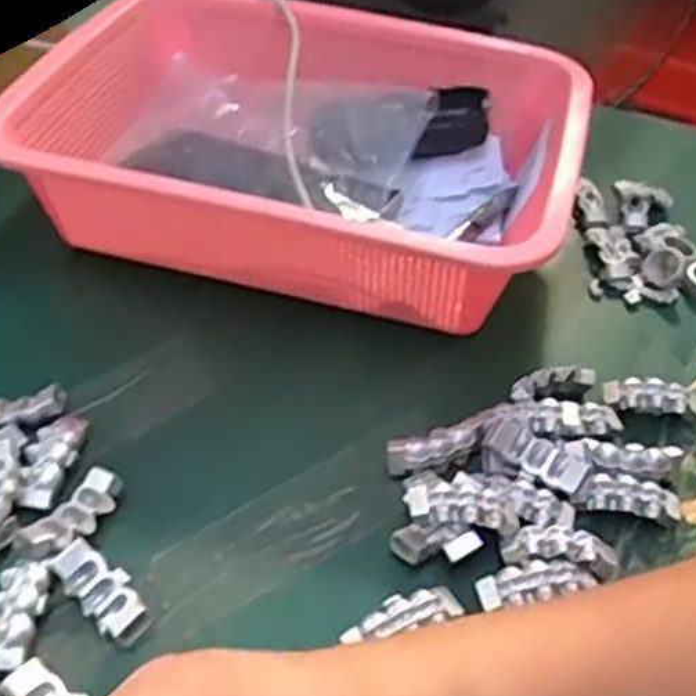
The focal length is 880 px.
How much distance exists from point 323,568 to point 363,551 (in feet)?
0.06

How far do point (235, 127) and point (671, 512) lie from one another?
0.35 metres

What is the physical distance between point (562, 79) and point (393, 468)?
0.26m

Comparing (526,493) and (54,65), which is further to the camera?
(54,65)

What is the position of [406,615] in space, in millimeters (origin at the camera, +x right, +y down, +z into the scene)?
(22, 103, 339)

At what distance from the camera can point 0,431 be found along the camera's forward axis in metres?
0.40

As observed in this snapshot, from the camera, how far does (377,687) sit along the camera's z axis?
21.7 cm

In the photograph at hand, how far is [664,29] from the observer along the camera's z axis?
70.4 centimetres

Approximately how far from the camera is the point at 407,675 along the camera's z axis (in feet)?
0.73

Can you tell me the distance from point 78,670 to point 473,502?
0.17 m

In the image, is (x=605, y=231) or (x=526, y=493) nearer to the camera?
(x=526, y=493)

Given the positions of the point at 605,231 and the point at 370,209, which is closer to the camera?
the point at 370,209

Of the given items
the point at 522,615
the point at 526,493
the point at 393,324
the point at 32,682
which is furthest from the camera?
the point at 393,324

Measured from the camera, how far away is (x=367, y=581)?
361 millimetres

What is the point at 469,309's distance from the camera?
44.2 cm

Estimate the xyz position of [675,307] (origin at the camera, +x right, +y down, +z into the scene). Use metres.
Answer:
(0.184, -0.023, 0.489)

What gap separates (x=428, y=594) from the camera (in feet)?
1.13

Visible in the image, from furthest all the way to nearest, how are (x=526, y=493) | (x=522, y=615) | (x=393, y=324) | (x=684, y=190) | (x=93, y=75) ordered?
(x=684, y=190) > (x=93, y=75) > (x=393, y=324) > (x=526, y=493) > (x=522, y=615)

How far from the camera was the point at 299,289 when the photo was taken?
0.47 metres

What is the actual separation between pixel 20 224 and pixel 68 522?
7.92 inches

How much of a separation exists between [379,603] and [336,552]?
3.3 cm

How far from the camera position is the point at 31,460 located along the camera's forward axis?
0.39 metres

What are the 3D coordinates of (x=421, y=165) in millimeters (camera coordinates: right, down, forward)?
(45, -112, 536)
